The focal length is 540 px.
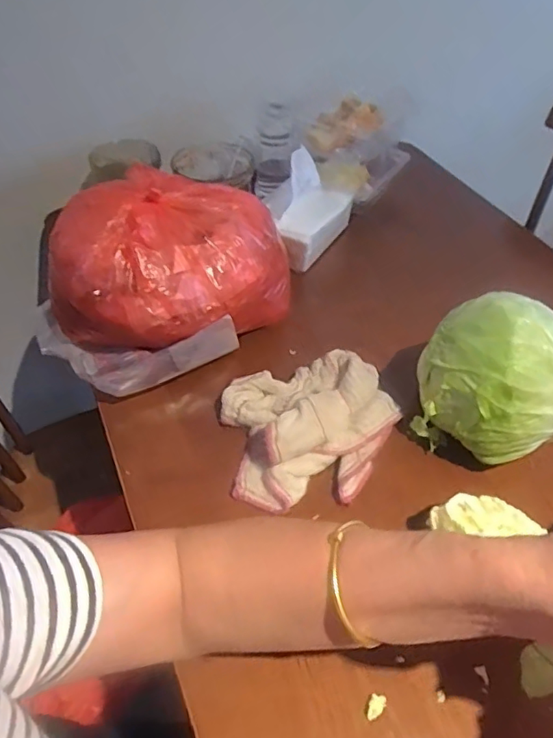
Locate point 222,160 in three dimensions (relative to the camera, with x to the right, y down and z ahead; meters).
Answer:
(-0.072, -0.276, 0.719)

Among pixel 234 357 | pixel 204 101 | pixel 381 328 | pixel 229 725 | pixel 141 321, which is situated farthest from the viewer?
pixel 381 328

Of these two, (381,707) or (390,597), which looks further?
(381,707)

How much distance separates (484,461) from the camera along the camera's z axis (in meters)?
0.464

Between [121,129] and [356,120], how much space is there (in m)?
0.296

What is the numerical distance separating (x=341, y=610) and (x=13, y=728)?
0.157 m

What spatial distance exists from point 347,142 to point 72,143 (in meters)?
0.343

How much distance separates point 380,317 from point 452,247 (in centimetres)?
20.2

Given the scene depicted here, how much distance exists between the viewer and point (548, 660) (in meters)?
0.376

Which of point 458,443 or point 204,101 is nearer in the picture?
point 458,443

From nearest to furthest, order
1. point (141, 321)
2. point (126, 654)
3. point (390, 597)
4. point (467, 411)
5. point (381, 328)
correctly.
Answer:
point (390, 597), point (126, 654), point (467, 411), point (141, 321), point (381, 328)

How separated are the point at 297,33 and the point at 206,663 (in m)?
0.646

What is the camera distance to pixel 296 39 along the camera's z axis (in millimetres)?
619

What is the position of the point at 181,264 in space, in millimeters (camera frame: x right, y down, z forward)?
(-88, -96, 500)

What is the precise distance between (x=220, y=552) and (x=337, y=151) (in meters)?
0.551

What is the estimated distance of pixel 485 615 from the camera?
9.58 inches

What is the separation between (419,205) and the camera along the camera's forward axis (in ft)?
2.679

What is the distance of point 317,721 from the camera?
0.349 metres

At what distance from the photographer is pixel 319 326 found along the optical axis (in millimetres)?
706

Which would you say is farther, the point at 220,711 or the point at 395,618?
the point at 220,711

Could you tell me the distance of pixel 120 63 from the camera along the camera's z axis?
521mm

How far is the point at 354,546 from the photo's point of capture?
285 mm

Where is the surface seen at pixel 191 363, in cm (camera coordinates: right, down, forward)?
(-8.6, -0.6, 54.5)
